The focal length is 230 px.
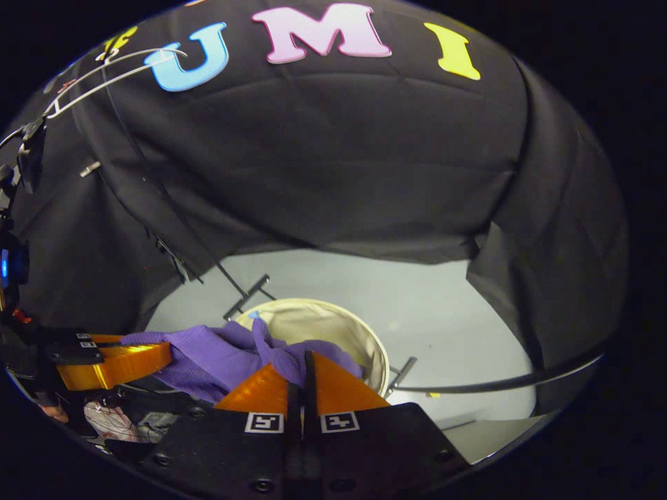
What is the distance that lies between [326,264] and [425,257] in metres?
0.530

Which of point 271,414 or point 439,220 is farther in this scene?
point 439,220

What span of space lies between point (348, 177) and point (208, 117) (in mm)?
527

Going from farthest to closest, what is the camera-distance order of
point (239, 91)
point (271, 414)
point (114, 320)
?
point (114, 320) > point (239, 91) > point (271, 414)

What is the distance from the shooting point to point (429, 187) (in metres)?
0.762

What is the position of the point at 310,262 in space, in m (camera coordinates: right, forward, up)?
(-0.120, 1.152, -0.072)

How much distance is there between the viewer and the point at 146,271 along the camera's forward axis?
886 millimetres

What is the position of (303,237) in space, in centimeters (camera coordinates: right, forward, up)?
(-13.7, 101.2, 6.7)

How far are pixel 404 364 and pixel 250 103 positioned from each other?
119.6 cm

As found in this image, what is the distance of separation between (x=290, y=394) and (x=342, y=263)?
1.064 metres

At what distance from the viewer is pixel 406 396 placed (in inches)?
26.09

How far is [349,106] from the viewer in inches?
20.13

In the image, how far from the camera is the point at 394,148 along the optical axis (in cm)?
63.1

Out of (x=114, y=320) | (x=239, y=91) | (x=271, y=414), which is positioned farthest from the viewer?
(x=114, y=320)

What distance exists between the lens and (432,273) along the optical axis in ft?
3.586

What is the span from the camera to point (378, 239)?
3.382 ft

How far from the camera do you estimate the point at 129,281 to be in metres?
0.765

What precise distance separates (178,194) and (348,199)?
2.329 ft

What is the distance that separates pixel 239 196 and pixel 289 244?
1.422 ft

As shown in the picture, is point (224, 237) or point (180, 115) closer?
point (180, 115)

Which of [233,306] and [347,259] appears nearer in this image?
[233,306]

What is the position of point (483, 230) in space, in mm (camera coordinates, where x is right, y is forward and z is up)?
(777, 946, 113)

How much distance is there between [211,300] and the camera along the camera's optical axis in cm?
97.6
